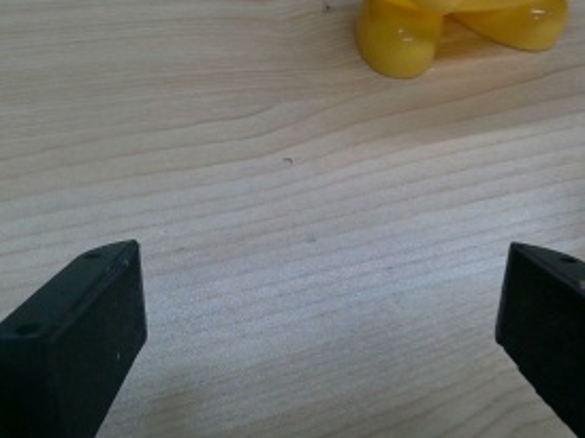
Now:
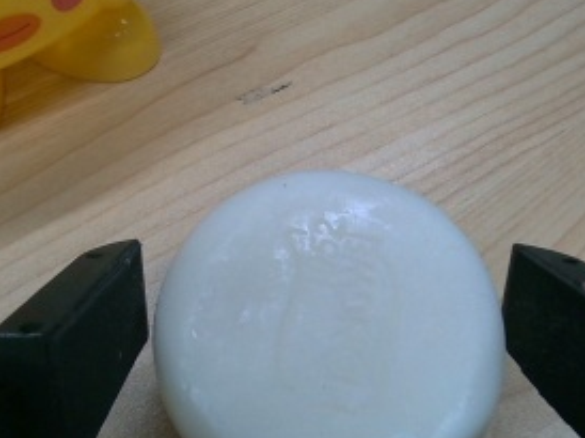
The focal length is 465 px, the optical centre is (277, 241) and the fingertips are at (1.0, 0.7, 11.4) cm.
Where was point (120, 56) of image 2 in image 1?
[540, 31]
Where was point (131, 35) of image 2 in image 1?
[552, 18]
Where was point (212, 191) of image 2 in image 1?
out of view
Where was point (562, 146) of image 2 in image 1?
out of view
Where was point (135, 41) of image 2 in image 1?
[556, 23]
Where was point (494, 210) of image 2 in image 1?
out of view
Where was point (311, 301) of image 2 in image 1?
out of view
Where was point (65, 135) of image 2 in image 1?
[487, 76]
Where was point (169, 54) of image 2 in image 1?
[563, 41]
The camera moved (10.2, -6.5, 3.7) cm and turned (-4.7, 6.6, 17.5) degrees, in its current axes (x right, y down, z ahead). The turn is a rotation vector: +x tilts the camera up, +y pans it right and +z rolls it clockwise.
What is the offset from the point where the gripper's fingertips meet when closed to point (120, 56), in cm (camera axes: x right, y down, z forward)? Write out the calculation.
Same point in image 1: (540, 31)
Lens distortion: small
Without the rotation = (540, 31) rotated by (4.7, -6.6, -17.5) degrees = (405, -67)
Disparity in x = 405 - 120 = 285 px
Pixels from centre = 405 - 277 = 128 px
Depth = (focal length * move right - pixels from centre * move ahead) / disparity = (465 * 10.2 - 128 * 3.7) / 285 = (4743 - 473.6) / 285 = 4269.4 / 285 = 15.0 cm
Right of the camera = (x - centre x) * depth / focal length = (120 - 277) * 15.0 / 465 = -5.1 cm
Down from the camera = (y - centre y) * depth / focal length = (56 - 241) * 15.0 / 465 = -6.0 cm
Offset = (right, down, depth) - fingertips = (-5.1, -6.0, 15.0) - (1.0, 0.7, 11.4) = (-6.1, -6.7, 3.6) cm
Between the fingers? no
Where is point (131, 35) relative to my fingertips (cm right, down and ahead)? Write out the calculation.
Same point in image 1: (552, 18)
Lens distortion: small
Without the rotation = (552, 18) rotated by (4.7, -6.6, -17.5) degrees = (413, -83)
Disparity in x = 413 - 131 = 282 px
Pixels from centre = 413 - 277 = 136 px
Depth = (focal length * move right - pixels from centre * move ahead) / disparity = (465 * 10.2 - 136 * 3.7) / 282 = (4743 - 503.2) / 282 = 4239.8 / 282 = 15.0 cm
Right of the camera = (x - centre x) * depth / focal length = (131 - 277) * 15.0 / 465 = -4.7 cm
Down from the camera = (y - centre y) * depth / focal length = (35 - 241) * 15.0 / 465 = -6.6 cm
Offset = (right, down, depth) - fingertips = (-4.7, -6.6, 15.0) - (1.0, 0.7, 11.4) = (-5.7, -7.3, 3.6) cm
Between the fingers? no
